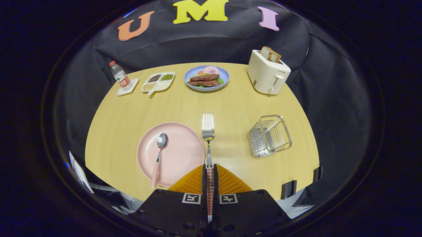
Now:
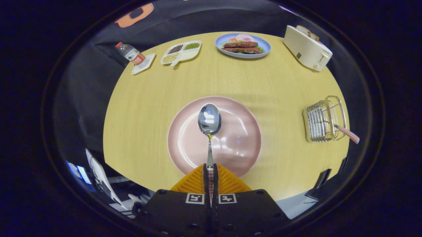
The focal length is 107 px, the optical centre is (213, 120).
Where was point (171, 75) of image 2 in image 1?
[147, 102]
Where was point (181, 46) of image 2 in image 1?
[159, 76]
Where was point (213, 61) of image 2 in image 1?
[179, 93]
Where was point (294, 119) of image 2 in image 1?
[240, 141]
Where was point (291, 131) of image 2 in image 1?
[236, 150]
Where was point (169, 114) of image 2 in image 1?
[141, 133]
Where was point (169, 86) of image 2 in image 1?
[144, 111]
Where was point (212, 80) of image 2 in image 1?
[175, 110]
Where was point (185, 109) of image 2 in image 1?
[151, 130]
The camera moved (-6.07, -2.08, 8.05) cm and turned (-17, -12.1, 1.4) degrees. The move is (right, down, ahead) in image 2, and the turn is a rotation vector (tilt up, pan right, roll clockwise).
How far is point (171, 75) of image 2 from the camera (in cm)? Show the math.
Same point in image 1: (147, 102)
Lens distortion: too large to triangulate
Depth by eye ≈ 31.6 cm
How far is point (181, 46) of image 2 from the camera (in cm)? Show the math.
Same point in image 1: (159, 76)
Lens distortion: too large to triangulate
Depth by eye ≈ 33.3 cm
